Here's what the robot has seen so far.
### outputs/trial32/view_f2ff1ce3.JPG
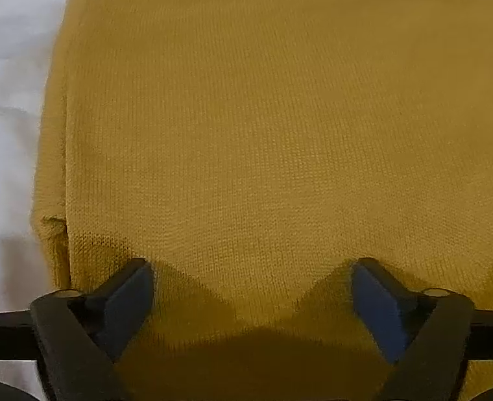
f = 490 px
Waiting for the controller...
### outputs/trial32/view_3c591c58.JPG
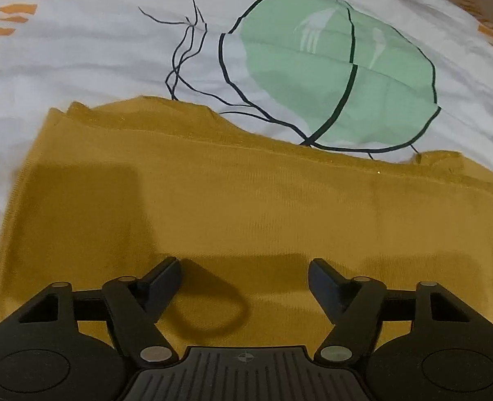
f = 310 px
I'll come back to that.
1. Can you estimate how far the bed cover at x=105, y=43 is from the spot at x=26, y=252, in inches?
Around 8.7 inches, point to point.
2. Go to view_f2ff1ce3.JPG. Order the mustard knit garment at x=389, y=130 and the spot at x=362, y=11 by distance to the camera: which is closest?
I'd say the mustard knit garment at x=389, y=130.
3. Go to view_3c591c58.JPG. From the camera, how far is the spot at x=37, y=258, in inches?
Approximately 5.7 inches.
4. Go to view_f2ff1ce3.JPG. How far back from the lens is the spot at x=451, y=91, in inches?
I'd estimate 6.9 inches.
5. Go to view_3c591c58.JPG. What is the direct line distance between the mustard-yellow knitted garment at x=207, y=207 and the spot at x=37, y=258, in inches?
I get 4.3 inches.
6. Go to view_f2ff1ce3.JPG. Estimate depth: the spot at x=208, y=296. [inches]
It's about 5.7 inches away.
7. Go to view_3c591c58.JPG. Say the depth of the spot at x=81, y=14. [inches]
Depth: 10.9 inches.
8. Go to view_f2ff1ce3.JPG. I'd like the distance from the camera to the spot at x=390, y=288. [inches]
It's about 4.5 inches away.
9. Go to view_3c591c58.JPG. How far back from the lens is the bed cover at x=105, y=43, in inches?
Roughly 10.1 inches.
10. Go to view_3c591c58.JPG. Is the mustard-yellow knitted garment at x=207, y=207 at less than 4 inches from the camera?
no
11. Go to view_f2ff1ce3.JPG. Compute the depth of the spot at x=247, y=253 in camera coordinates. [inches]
The depth is 5.9 inches.
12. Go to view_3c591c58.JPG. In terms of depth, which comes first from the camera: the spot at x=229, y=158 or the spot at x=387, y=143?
the spot at x=229, y=158
